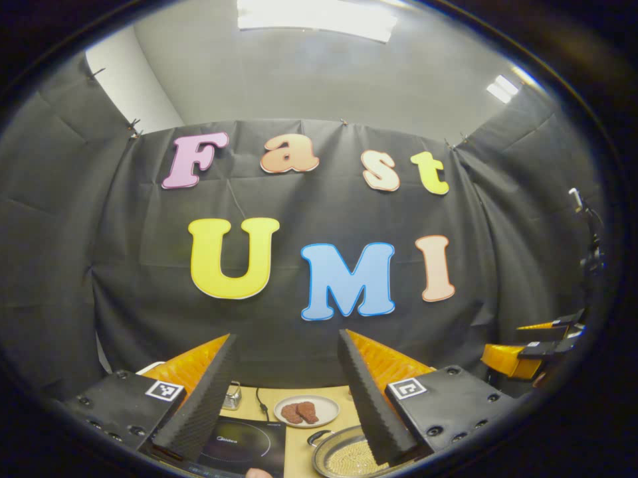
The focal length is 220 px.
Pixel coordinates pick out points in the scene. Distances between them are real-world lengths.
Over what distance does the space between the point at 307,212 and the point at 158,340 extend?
33.91 inches

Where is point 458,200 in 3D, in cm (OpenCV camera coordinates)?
(75.3, -22.8, 93.5)

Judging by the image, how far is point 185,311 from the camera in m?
0.634

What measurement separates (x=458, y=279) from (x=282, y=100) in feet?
10.007

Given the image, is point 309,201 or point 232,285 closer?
point 232,285

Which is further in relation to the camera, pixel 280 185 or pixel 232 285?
pixel 280 185

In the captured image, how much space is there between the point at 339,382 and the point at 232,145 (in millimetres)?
1283

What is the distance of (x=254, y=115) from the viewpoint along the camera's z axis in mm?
2585

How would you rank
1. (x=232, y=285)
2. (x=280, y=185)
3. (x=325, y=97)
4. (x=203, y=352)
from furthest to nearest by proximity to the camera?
(x=325, y=97)
(x=280, y=185)
(x=232, y=285)
(x=203, y=352)

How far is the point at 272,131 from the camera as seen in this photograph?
0.906 metres

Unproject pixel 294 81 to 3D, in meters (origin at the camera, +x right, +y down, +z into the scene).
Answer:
(-0.206, -2.369, 2.076)

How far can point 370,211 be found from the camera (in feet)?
2.784

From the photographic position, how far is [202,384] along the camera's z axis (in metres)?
0.067

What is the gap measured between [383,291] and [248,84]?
124.47 inches

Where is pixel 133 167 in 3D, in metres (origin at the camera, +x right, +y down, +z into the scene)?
(-0.945, -0.443, 0.737)

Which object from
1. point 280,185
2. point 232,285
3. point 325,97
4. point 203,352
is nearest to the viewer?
point 203,352

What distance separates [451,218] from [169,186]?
1347mm

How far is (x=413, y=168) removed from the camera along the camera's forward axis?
3.141 ft

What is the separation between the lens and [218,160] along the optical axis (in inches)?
32.32

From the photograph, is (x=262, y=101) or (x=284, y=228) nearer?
(x=284, y=228)

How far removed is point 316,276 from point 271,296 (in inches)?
7.00

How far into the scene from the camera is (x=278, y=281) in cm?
72.7

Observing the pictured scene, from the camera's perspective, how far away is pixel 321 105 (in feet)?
7.986
